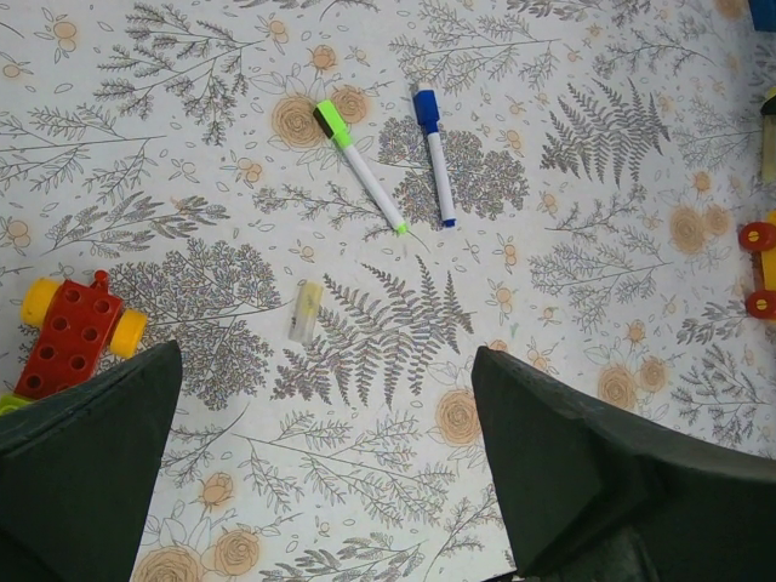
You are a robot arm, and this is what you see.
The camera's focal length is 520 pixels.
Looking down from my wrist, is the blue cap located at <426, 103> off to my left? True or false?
false
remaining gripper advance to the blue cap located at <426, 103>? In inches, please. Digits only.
11.0
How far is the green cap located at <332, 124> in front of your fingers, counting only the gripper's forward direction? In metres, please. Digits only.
0.241
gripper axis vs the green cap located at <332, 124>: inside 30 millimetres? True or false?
false
